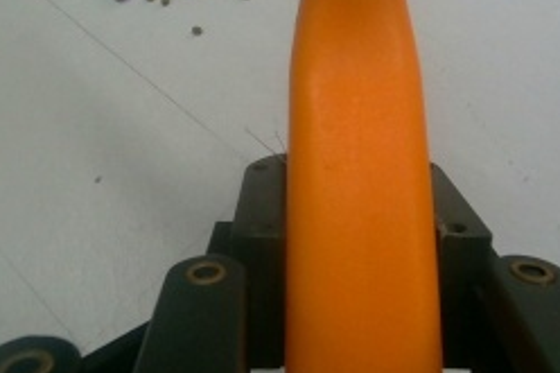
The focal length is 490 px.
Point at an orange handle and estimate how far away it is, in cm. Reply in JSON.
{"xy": [364, 340], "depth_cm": 6.9}
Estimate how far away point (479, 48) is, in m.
0.238
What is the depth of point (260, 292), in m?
0.079
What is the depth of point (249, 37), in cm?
24.1
